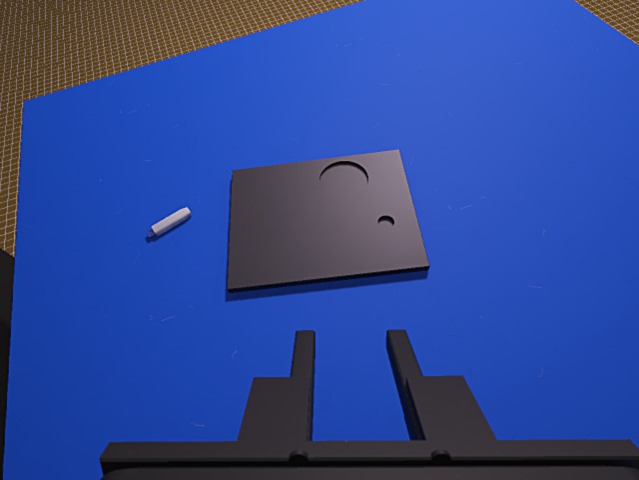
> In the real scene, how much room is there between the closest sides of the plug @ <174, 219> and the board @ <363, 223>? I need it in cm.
About 4.1 centimeters
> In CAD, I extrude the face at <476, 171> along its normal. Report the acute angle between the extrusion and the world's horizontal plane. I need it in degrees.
About 90 degrees
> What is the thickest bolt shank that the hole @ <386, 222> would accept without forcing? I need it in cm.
About 1.5 centimeters
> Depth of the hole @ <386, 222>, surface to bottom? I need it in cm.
About 0.4 centimeters
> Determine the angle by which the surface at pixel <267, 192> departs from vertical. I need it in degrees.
About 90 degrees
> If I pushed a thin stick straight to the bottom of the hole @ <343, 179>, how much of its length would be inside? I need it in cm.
About 0.3 centimeters
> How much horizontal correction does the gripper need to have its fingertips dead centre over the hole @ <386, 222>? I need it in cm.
About 15.7 centimeters
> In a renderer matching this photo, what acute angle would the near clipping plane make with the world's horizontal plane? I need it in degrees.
About 32 degrees
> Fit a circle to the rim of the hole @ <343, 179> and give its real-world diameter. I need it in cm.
About 4.9 centimeters
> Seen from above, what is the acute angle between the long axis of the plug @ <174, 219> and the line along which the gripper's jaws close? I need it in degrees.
About 36 degrees
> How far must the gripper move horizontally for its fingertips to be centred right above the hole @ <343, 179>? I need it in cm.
About 20.6 centimeters
